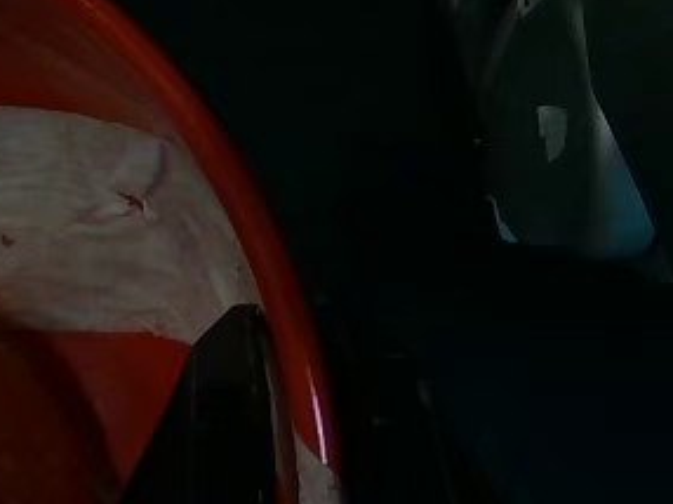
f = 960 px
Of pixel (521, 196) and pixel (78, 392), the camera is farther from pixel (521, 196).
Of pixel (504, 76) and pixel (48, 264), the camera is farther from pixel (504, 76).
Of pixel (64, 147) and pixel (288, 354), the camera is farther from pixel (64, 147).
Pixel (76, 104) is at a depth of 12.0 centimetres.
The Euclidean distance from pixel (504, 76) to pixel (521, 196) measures 4.5 centimetres.
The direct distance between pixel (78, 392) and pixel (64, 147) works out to 3.8 centimetres.
